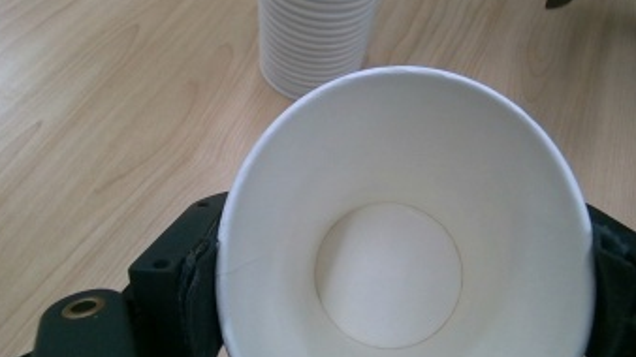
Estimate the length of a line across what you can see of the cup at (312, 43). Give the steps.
Actual span ≈ 6.9 cm
Endpoints: (260, 43), (367, 43)
Apparent span = 367 − 260 = 107 px
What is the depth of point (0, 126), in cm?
24.1
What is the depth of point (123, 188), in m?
0.236
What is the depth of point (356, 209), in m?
0.124
